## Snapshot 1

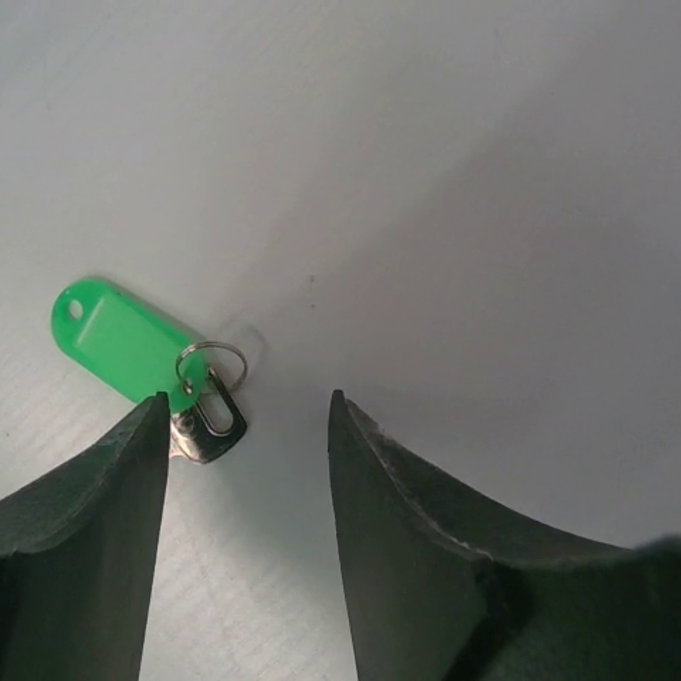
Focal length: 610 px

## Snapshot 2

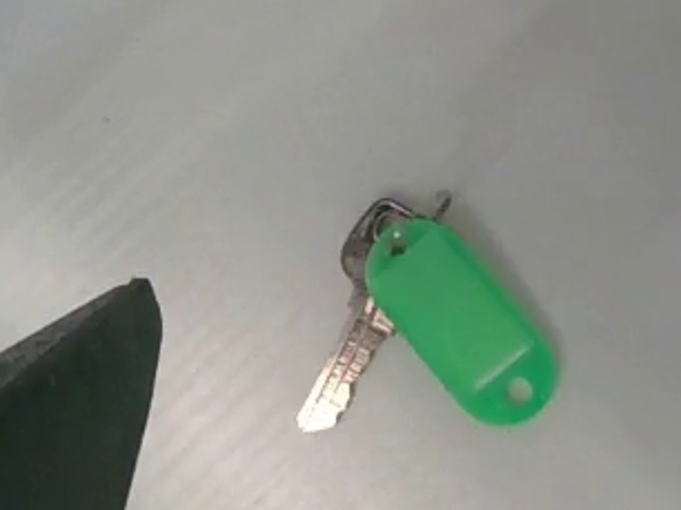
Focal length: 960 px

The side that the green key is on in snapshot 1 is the left.
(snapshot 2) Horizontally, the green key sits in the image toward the right.
